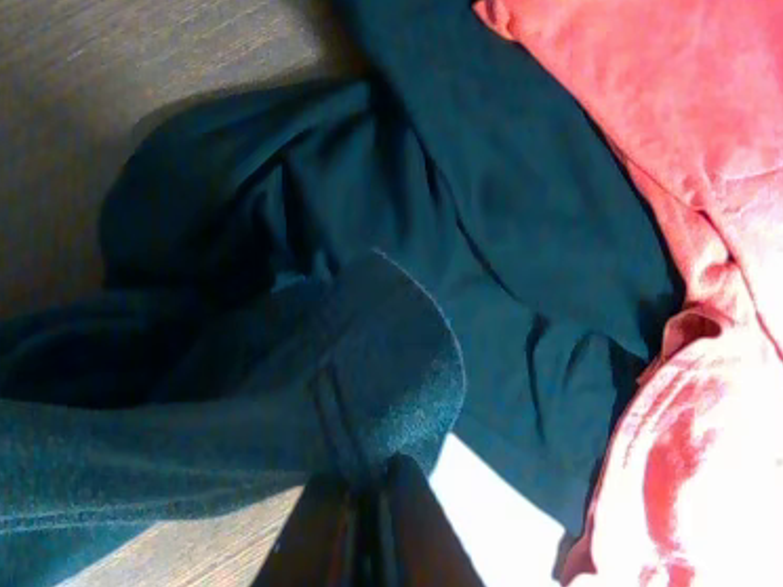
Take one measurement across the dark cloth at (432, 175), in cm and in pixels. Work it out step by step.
Physical span ≈ 22.1 cm
Edges: (274, 91), (677, 306)
Span in the image = sqrt((677 - 274)^2 + (306 - 91)^2) = 457 px
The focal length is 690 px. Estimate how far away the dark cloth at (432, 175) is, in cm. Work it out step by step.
Distance = focal length * physical span / span in the image = 690 * 22.1 / 457 = 33.4 cm
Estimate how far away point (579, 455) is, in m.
0.37
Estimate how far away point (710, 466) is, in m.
0.36
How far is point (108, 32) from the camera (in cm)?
29.8
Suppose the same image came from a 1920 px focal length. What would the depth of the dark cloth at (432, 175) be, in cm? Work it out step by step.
Distance = focal length * physical span / span in the image = 1920 * 22.1 / 457 = 92.8 cm
